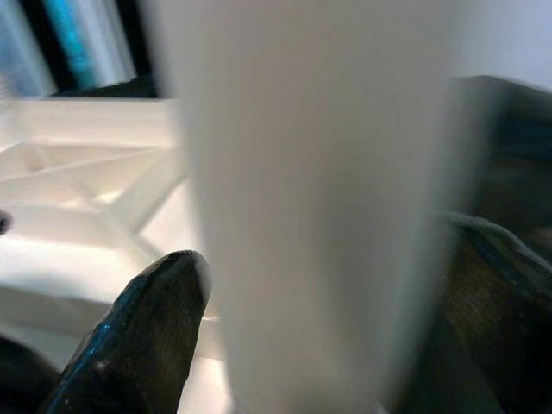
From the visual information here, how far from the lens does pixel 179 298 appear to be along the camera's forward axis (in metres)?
0.084

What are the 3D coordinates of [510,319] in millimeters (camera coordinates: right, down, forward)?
(50, 25, 75)

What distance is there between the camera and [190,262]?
0.288 ft

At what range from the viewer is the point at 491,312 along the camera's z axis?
7.6cm

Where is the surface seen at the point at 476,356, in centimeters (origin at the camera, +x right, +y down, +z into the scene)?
(4.4, 3.4, 7.6)

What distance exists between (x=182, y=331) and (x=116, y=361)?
32 millimetres

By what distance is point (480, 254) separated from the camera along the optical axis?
6.7 centimetres

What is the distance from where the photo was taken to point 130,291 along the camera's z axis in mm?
71

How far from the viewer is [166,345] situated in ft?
0.261

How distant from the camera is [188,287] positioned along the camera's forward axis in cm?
8.7

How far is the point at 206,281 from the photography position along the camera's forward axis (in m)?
0.094

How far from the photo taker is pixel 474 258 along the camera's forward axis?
0.220ft

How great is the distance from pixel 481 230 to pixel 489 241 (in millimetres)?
20

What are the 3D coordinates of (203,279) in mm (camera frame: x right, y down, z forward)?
(-20, 21, 94)
